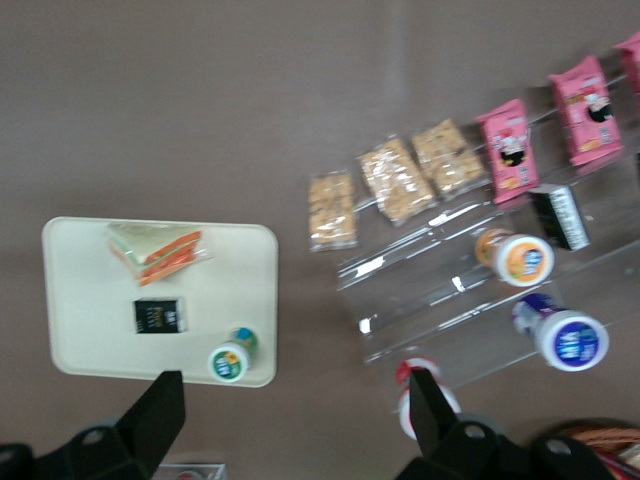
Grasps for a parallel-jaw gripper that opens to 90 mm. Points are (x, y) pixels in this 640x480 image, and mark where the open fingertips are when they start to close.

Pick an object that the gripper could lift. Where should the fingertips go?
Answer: [[529, 222], [577, 201]]

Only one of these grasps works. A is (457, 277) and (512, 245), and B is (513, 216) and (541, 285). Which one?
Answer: B

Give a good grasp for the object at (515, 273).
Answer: [[498, 287], [530, 226]]

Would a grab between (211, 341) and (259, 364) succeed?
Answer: Yes

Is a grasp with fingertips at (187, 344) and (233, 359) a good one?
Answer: No

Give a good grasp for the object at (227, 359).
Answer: [[213, 340], [255, 368]]

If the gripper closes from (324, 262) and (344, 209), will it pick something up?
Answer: No

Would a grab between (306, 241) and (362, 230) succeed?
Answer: Yes

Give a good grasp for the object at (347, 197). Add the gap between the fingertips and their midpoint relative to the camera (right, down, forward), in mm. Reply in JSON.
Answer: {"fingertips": [[304, 210], [361, 207]], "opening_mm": 82, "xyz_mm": [12, -45, 556]}

